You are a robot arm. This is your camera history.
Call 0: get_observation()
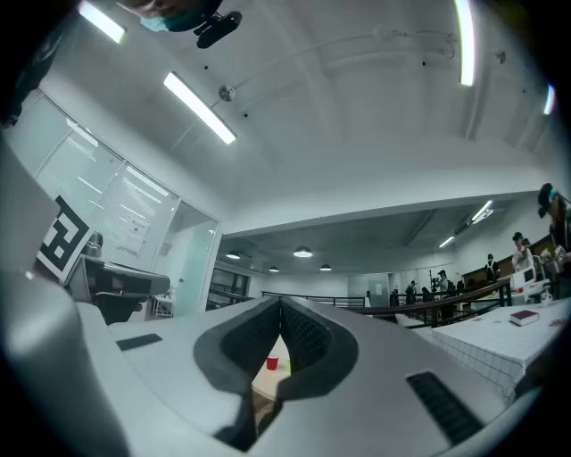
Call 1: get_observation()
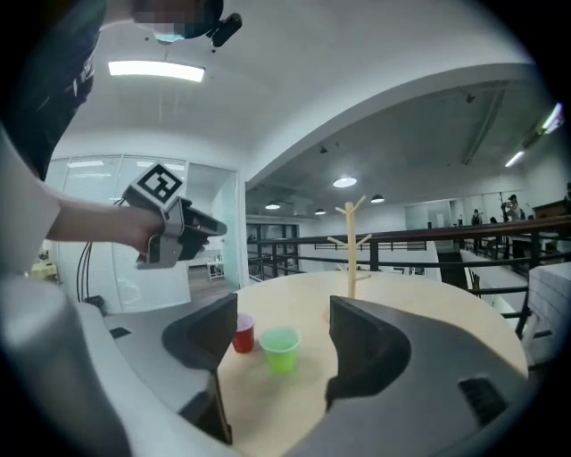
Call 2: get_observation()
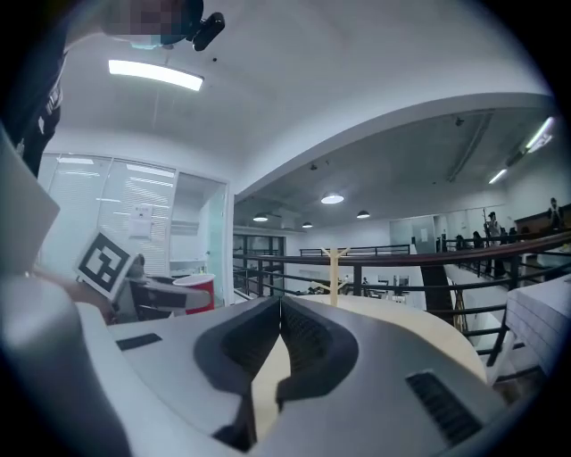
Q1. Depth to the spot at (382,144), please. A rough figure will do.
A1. 7 ft

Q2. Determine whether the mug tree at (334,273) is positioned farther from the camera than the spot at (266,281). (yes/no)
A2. No

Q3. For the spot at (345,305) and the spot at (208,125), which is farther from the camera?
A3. The spot at (208,125)

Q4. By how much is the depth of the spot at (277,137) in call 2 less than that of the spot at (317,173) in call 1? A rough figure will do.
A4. 8 ft

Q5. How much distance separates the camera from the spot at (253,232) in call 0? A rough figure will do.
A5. 8 ft

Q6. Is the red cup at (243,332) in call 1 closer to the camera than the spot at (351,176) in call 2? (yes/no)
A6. Yes

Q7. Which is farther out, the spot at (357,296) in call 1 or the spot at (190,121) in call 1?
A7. The spot at (190,121) in call 1

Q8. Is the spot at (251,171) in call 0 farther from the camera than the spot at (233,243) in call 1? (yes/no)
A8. Yes

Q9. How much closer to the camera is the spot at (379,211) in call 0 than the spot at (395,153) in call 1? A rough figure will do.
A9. 4 ft

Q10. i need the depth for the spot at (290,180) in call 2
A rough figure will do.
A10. 13 ft

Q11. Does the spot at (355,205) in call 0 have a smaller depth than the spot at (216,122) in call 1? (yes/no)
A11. Yes

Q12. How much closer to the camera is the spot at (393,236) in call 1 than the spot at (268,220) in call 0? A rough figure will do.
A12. 4 ft

